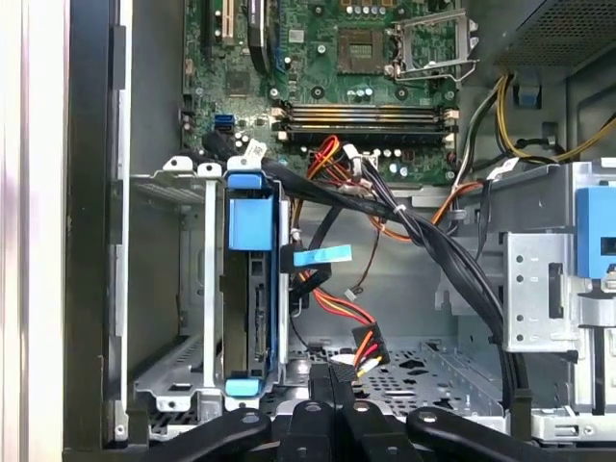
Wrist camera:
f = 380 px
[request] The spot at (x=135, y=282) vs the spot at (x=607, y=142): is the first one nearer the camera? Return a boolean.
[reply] True
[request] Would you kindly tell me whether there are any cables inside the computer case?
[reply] Yes, there are several cables inside the case.
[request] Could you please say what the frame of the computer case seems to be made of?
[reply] It seems to be made of metal.
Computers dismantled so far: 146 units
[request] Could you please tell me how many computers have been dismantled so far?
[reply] 146 units
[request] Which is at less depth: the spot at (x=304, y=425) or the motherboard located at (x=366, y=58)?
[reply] spot at (x=304, y=425)
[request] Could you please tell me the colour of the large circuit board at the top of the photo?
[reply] Green
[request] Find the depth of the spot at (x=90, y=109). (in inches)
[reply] 7.1
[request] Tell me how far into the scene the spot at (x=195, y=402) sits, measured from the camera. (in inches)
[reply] 7.9
